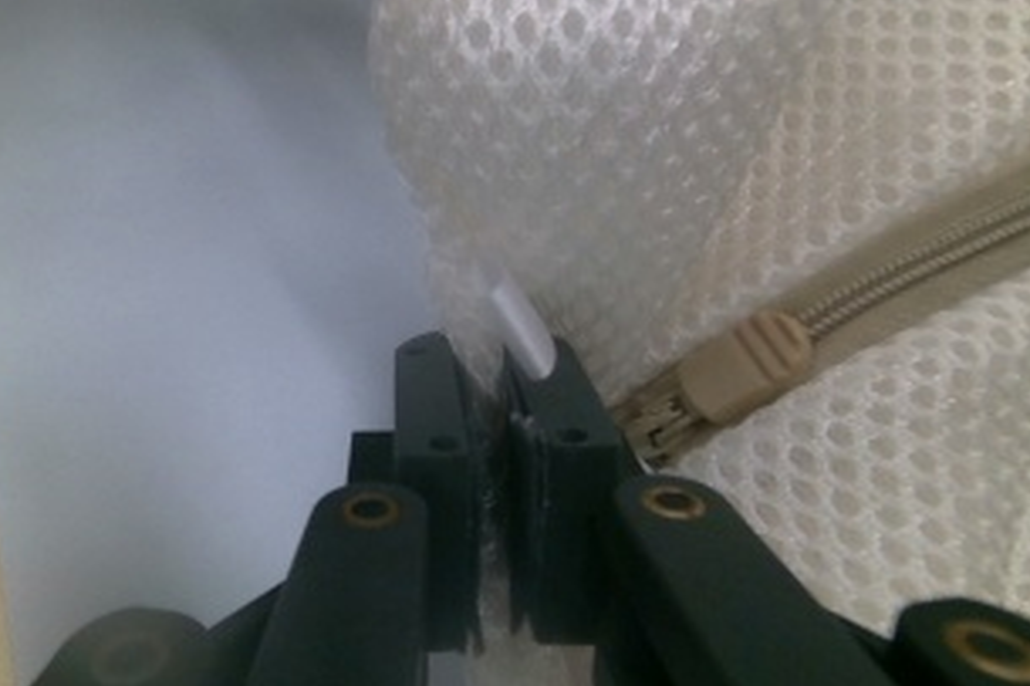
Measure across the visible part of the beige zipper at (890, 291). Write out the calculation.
Real size ≈ 1.4 cm
Opposite edges: (864, 246), (909, 322)
Size in the image = √((909 - 864)² + (322 - 246)²) = 88 px
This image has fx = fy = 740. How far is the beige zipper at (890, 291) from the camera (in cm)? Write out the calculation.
Depth = focal length · real size / size in the image = 740 · 1.4 / 88 = 11.8 cm
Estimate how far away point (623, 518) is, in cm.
6.8
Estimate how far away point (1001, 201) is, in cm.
12.2
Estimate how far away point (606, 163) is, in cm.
9.5
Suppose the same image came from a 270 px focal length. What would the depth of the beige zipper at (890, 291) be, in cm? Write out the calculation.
Depth = focal length · real size / size in the image = 270 · 1.4 / 88 = 4.3 cm
